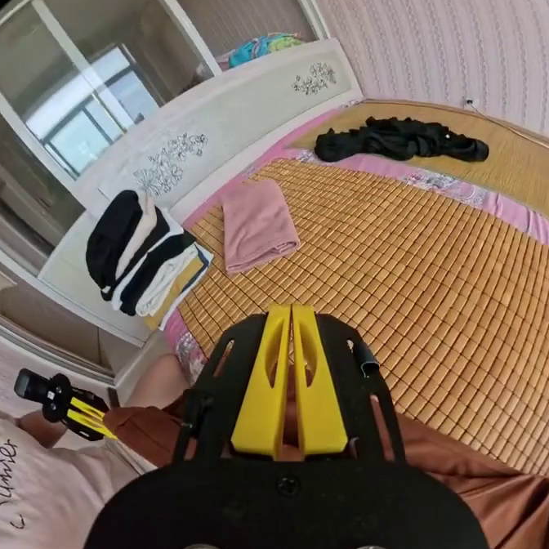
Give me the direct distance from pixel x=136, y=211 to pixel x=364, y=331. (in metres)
~0.57 metres.
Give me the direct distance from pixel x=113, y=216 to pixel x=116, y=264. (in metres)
~0.12 metres.
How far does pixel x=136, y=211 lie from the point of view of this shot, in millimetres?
~486 millimetres.
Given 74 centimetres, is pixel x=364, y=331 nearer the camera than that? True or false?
True.
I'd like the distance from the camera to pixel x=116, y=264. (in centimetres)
~51 centimetres.
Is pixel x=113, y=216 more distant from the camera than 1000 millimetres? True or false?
False.
